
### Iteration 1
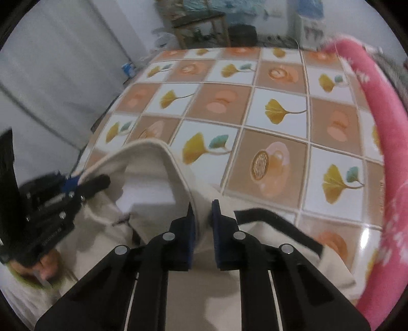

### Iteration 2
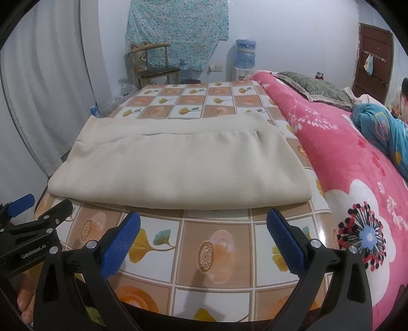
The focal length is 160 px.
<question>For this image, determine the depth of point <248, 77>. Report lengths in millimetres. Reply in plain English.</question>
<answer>The scene depth at point <248, 77> is 739 millimeters.</answer>
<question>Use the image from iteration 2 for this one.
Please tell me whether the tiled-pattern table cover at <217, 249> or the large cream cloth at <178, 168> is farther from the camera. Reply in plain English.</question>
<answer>Between the tiled-pattern table cover at <217, 249> and the large cream cloth at <178, 168>, the one lying at greater depth is the large cream cloth.</answer>
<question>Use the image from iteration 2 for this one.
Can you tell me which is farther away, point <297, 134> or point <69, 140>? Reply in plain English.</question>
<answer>Of the pair point <297, 134> and point <69, 140>, the one farther out is point <69, 140>.</answer>
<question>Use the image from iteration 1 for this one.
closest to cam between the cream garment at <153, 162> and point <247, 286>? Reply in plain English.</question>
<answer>Of the two, the cream garment at <153, 162> and point <247, 286>, the one nearest the camera is point <247, 286>.</answer>
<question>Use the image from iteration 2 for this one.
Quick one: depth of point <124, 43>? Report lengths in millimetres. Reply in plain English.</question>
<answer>Looking through the camera, point <124, 43> is about 1402 millimeters away.</answer>
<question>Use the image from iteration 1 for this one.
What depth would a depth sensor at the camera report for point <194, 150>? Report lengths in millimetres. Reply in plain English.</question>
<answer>Seen from the camera, point <194, 150> lies at a depth of 222 millimeters.</answer>
